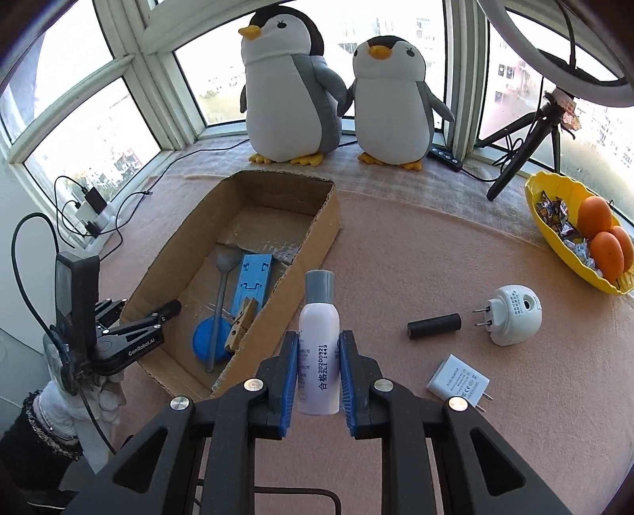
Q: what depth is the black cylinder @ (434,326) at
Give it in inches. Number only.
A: 8.0
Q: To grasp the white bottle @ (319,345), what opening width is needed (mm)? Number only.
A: 18
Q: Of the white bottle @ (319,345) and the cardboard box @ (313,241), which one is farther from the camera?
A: cardboard box
